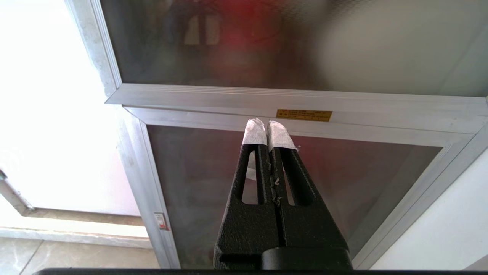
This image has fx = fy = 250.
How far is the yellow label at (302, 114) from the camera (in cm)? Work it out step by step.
True size ≈ 8.9 cm
Edge pixels: (276, 114), (331, 116)
Size in pixels = sqrt((331 - 276)^2 + (116 - 114)^2) = 55 px
Distance = focal length * true size / size in pixels = 250 * 8.9 / 55 = 40.5 cm
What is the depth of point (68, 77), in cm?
63.6
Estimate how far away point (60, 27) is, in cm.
55.6
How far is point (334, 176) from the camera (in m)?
0.498
